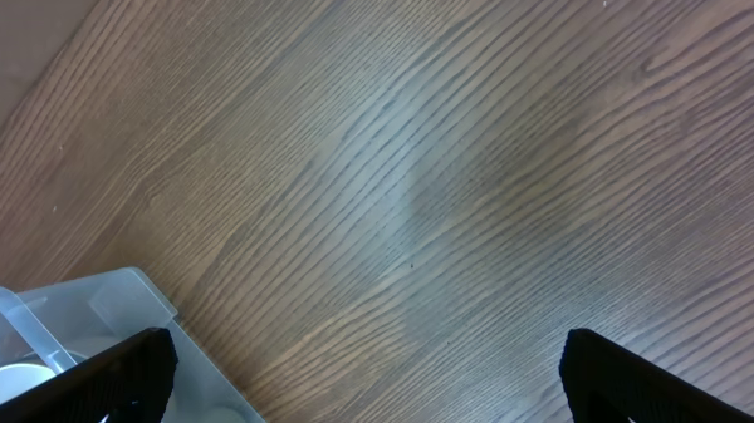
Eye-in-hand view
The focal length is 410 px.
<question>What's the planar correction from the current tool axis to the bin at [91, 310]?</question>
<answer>Left by 23.0 centimetres, down by 15.3 centimetres.</answer>
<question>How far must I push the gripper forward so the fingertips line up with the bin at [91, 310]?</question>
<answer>19.9 centimetres.</answer>
